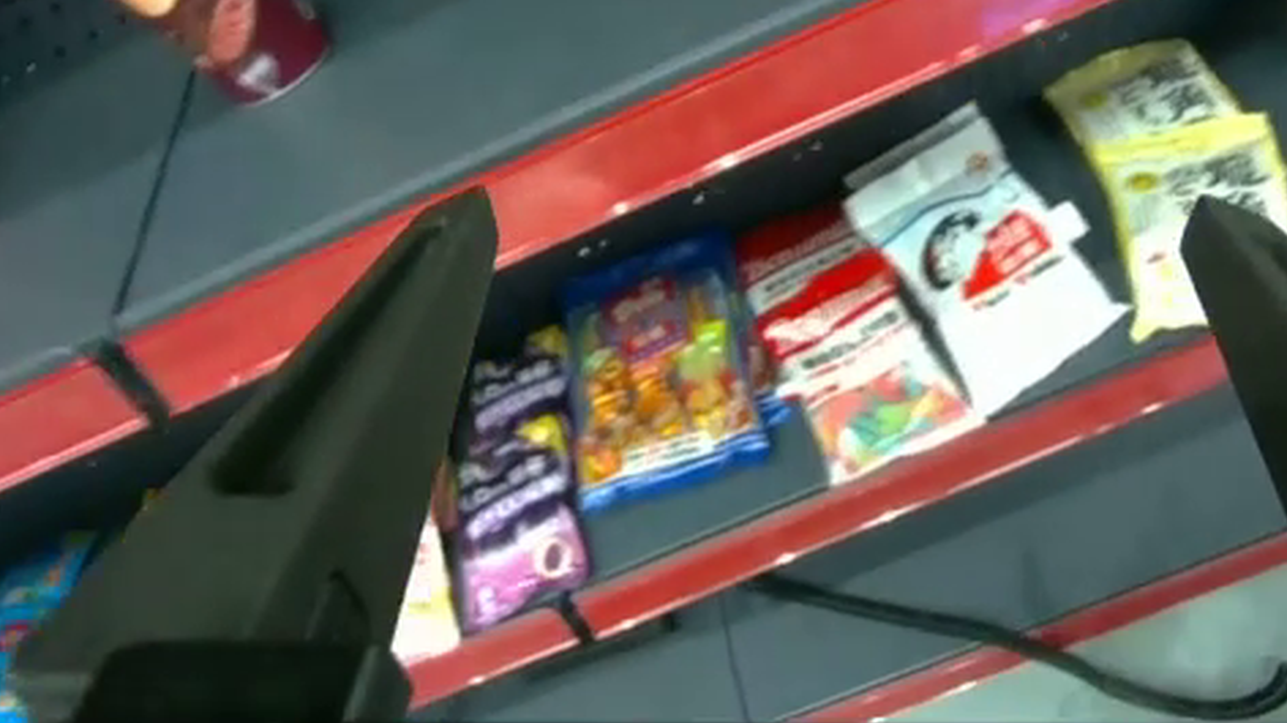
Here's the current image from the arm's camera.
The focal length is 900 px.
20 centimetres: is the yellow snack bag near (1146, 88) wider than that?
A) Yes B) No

B

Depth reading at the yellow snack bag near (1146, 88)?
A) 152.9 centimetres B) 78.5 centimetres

B

